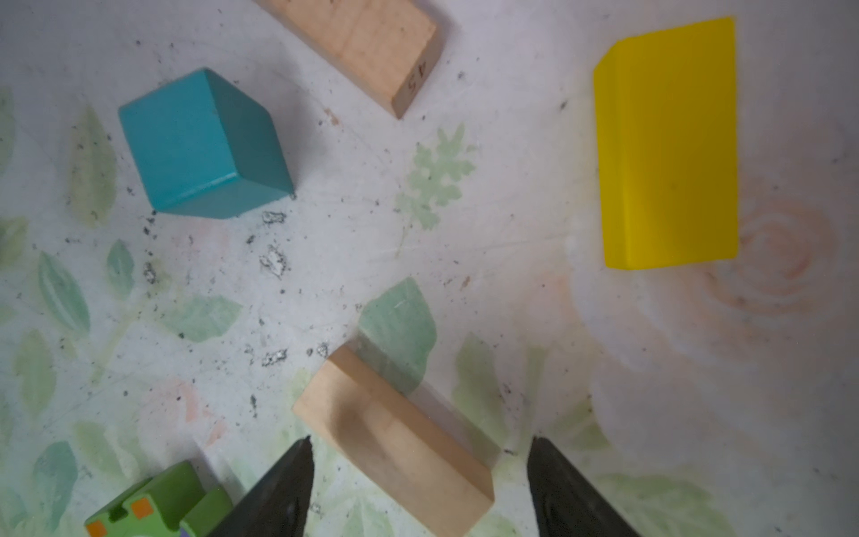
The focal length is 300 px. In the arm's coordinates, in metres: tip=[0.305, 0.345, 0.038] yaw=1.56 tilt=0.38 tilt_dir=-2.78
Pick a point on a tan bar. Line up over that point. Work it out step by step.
Tan bar: pixel (395, 432)
Going straight down, the gripper lands at: (422, 433)
Gap right in the picture ≈ -0.010 m
Gap up in the picture ≈ 0.001 m
Picture right, in the arm's axes = (cos(yaw), sin(yaw)) = (cos(1.56), sin(1.56)) = (0.011, 1.000)
Picture up, in the arm's axes = (-sin(yaw), cos(yaw)) = (-1.000, 0.011)
Move = gap right × picture right + gap up × picture up = -0.010 × (0.011, 1.000) + 0.001 × (-1.000, 0.011) = (-0.001, -0.010) m
New position = tip + move = (0.305, 0.345) + (-0.001, -0.010) = (0.304, 0.335) m
Distance to move = √((-0.001)² + (-0.010)²) = 0.010 m
Lined up before the move (within 0.02 m)? 0.010 < 0.02, so yes
